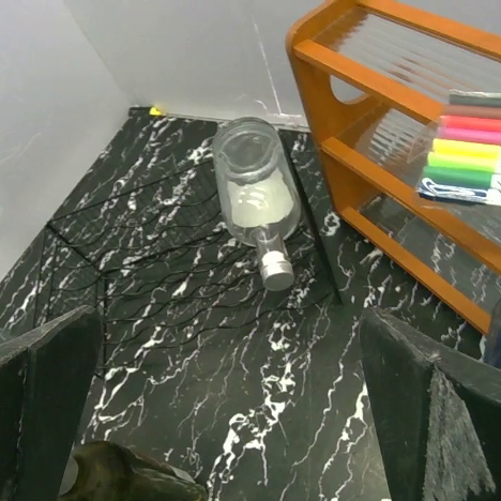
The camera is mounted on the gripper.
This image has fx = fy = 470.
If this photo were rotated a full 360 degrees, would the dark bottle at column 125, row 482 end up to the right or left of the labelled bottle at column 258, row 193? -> Left
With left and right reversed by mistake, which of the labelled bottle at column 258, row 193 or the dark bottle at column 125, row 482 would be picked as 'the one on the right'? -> The dark bottle
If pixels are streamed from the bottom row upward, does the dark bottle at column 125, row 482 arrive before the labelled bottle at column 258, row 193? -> Yes
